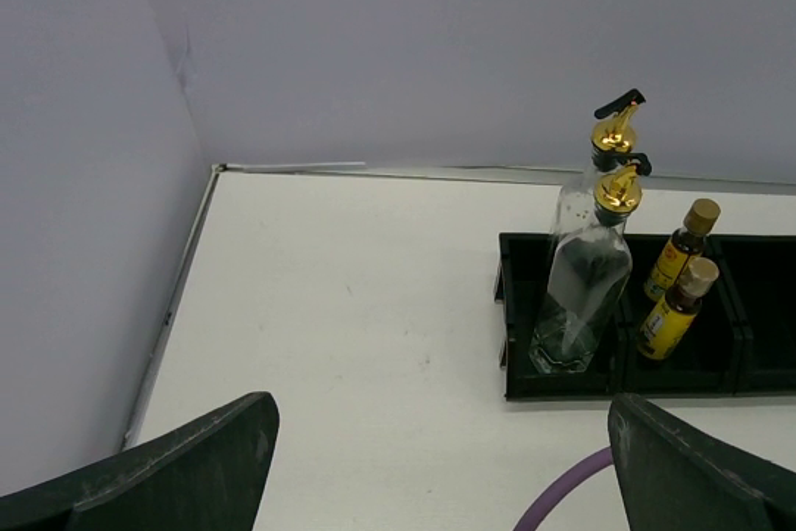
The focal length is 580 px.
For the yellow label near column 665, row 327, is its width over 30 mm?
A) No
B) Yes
B
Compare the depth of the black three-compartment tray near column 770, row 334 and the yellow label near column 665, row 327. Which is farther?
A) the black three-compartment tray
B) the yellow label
A
